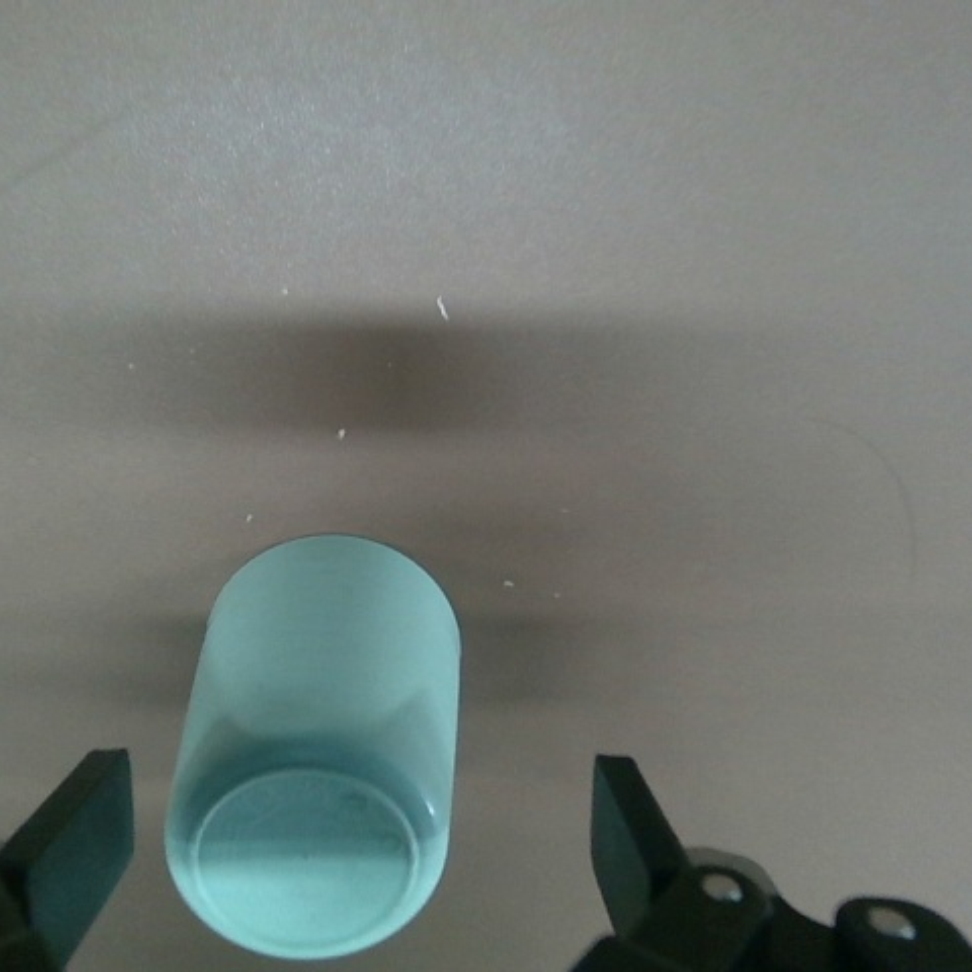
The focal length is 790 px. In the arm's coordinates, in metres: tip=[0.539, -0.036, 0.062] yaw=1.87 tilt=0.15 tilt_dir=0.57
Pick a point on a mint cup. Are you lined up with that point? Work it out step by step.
Mint cup: pixel (316, 752)
Going straight down, the gripper lands at: (370, 774)
Gap right in the image ≈ -0.010 m
Gap up in the image ≈ 0.015 m
Image right, in the arm's axes = (cos(yaw), sin(yaw)) = (cos(1.87), sin(1.87)) = (-0.295, 0.956)
Image up, in the arm's axes = (-sin(yaw), cos(yaw)) = (-0.956, -0.295)
Move = gap right * image right + gap up * image up = -0.010 * (-0.295, 0.956) + 0.015 * (-0.956, -0.295) = (-0.011, -0.014) m
Target = tip + move = (0.539, -0.036) + (-0.011, -0.014) = (0.528, -0.050) m
Length of the move = sqrt((-0.011)^2 + (-0.014)^2) = 0.018 m
Lined up (within 0.02 m)? 0.018 < 0.02, so yes
